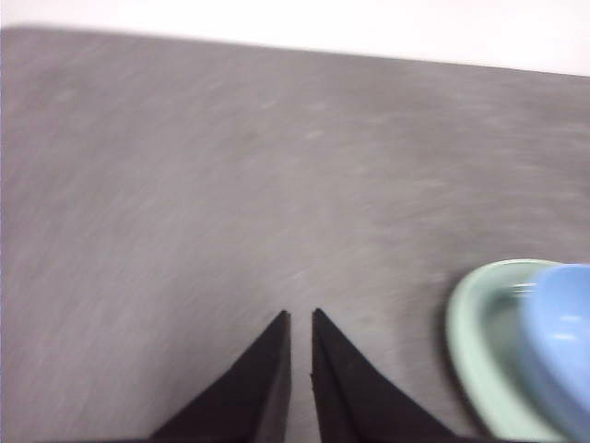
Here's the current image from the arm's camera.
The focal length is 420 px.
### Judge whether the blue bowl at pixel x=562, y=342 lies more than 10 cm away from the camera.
Yes

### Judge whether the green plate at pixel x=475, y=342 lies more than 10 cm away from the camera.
Yes

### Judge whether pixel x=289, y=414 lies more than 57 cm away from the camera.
No

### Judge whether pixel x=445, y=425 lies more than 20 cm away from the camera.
Yes

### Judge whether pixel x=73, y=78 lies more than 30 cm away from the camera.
Yes

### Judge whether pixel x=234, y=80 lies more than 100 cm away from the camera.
No

